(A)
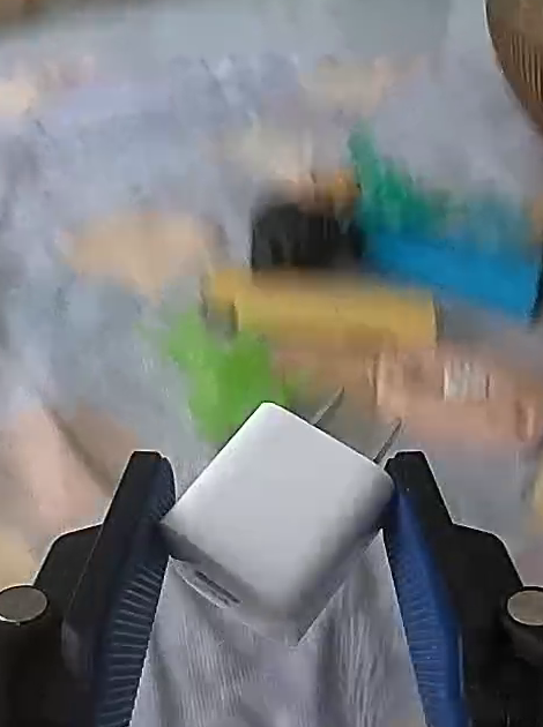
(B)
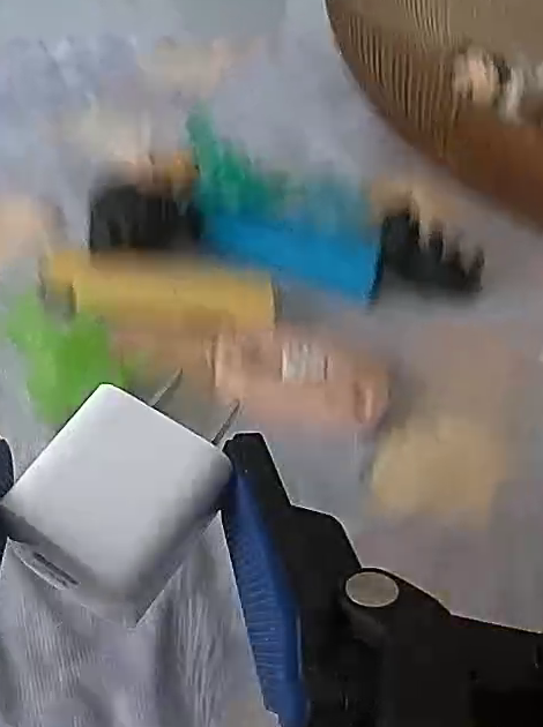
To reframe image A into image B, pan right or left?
Right.
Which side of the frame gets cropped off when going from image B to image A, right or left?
Right.
